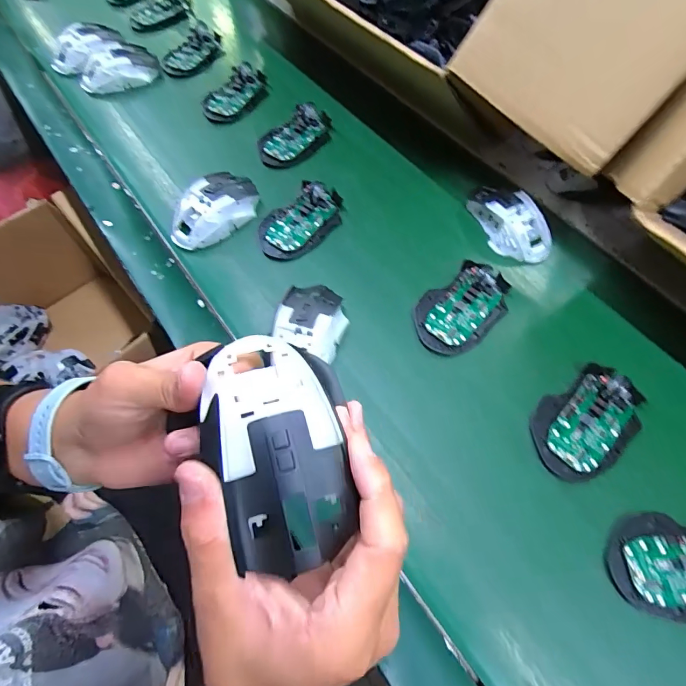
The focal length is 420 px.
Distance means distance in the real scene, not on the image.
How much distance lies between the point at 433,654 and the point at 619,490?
0.20 meters

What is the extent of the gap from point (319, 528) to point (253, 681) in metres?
0.07

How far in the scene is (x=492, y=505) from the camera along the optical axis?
379 mm

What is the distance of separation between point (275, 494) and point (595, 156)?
0.43 metres

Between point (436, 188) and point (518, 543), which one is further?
point (436, 188)

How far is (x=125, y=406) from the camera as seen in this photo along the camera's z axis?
218 millimetres

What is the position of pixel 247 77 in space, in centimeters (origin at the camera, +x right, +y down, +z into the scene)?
(-14.0, -38.8, 61.4)

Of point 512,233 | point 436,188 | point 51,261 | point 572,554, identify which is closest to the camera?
point 572,554

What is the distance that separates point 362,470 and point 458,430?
26.6cm

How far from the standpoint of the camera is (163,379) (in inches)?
8.62

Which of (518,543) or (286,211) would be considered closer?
(518,543)

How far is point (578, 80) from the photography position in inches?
15.02

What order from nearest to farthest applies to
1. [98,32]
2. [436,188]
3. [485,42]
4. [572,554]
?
[572,554] < [485,42] < [436,188] < [98,32]

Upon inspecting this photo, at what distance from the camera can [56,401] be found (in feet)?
0.89

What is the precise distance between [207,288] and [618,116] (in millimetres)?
440

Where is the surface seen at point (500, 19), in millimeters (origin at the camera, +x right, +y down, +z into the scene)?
(141, -289, 375)

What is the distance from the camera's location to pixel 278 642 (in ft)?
0.55

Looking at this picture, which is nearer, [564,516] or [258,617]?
[258,617]

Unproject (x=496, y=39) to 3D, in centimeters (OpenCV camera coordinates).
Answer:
(14.0, -27.7, 38.3)

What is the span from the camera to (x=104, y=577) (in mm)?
310

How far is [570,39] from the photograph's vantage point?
367 millimetres

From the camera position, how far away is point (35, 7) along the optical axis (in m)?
0.78

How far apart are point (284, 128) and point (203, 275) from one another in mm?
247
